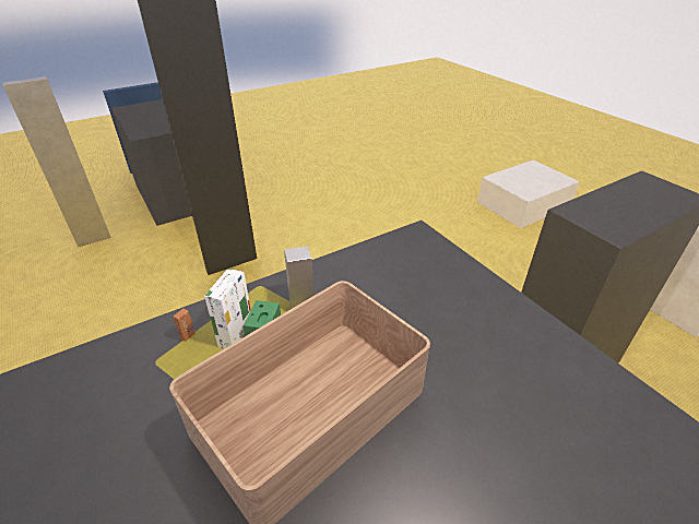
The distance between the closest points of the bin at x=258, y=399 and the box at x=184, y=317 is 7 inches.
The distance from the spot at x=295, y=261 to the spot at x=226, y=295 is 6 inches.
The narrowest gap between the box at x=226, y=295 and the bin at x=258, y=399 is 4 inches.
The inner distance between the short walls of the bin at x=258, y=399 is 14 inches.
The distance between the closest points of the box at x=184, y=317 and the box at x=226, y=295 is 3 inches.
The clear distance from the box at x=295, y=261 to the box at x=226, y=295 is 3 inches.
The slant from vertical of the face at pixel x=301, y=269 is 0 degrees.
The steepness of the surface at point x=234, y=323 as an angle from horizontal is 90 degrees.
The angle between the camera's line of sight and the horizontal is 38 degrees.
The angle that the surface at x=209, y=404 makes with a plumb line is 1 degree.
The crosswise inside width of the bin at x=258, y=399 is 9 inches.
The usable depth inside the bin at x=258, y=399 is 5 inches.
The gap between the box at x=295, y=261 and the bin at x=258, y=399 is 3 inches.
